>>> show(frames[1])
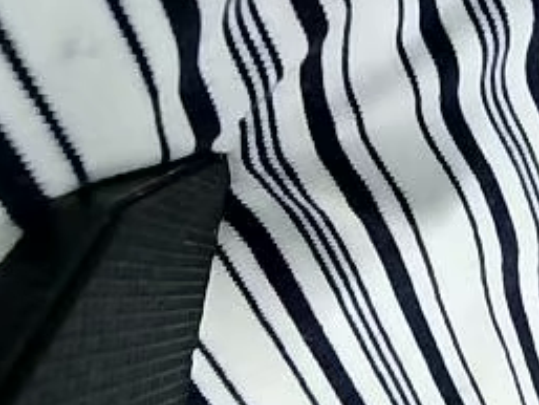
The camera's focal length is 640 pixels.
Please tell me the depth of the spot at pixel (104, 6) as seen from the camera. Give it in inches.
3.1 inches
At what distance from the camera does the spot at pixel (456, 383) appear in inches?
5.3 inches
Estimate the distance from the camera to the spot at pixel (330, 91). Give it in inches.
4.1 inches
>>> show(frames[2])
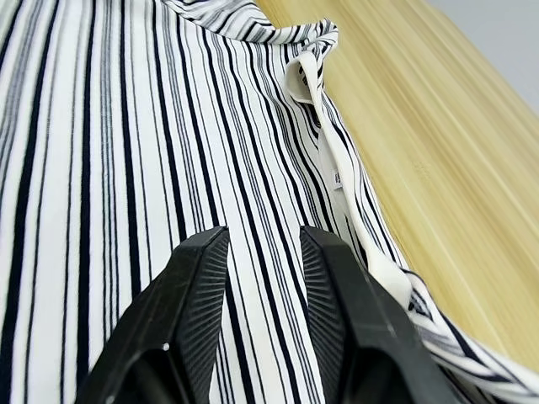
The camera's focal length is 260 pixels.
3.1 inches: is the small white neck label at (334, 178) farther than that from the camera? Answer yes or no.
yes
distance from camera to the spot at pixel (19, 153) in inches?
5.0 inches
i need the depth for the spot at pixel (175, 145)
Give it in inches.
6.8 inches
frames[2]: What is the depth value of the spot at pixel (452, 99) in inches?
15.8 inches
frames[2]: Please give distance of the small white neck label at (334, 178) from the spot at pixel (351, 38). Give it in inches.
11.1 inches
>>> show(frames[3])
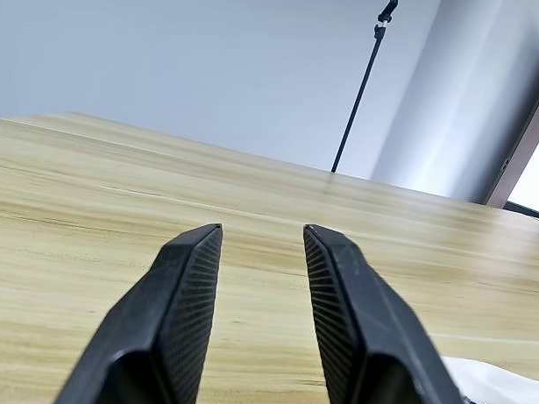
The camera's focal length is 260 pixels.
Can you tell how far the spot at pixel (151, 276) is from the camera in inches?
2.5 inches
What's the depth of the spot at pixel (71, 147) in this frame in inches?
18.5 inches
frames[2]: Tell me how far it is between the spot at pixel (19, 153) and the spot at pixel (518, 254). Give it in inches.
15.6 inches
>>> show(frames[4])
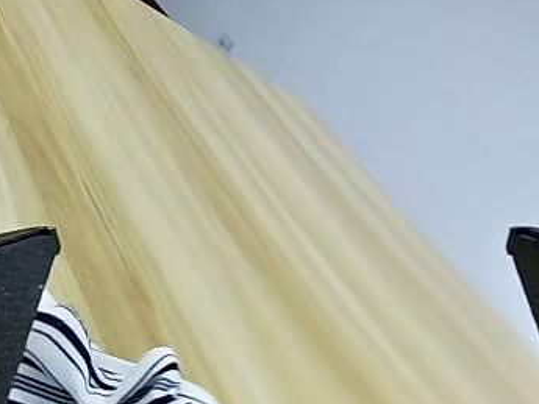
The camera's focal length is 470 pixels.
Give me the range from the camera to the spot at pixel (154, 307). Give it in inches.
11.1 inches
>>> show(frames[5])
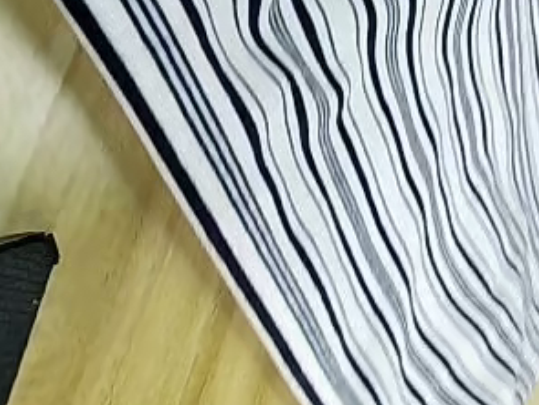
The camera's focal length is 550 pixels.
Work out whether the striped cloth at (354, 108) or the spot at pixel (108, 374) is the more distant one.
the striped cloth at (354, 108)
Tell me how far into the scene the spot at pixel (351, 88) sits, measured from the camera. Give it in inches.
5.7 inches
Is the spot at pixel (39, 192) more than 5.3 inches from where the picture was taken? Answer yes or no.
no
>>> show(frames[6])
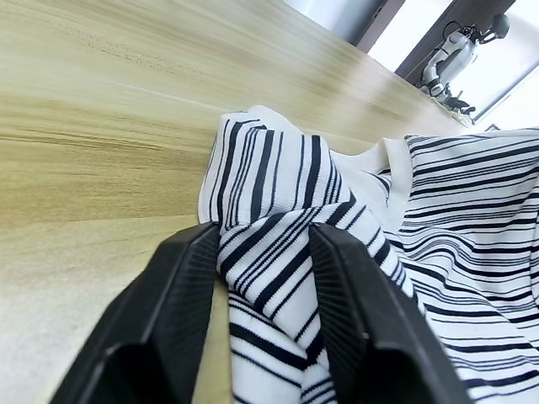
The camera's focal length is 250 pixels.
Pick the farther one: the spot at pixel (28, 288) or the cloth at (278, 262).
the cloth at (278, 262)
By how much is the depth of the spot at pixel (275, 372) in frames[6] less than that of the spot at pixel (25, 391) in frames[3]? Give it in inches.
1.4 inches
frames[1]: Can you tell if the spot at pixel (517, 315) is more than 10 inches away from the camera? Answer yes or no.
no
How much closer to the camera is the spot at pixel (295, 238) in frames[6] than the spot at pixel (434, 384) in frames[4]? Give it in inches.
13.9 inches
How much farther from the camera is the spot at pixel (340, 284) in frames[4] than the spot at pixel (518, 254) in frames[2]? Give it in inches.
9.6 inches
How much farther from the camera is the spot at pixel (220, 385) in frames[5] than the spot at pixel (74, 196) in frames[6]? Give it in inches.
1.9 inches
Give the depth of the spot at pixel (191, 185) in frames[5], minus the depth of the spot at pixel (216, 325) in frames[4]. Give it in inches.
-7.5 inches
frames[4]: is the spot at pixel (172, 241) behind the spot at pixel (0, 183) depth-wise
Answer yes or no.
yes
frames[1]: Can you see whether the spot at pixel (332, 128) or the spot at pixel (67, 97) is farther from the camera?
the spot at pixel (332, 128)
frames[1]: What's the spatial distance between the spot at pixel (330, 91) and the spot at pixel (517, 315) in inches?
2.7 inches
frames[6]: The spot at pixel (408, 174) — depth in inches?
7.0 inches
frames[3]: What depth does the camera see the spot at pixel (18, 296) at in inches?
6.4 inches
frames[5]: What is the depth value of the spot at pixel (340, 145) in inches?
5.7 inches
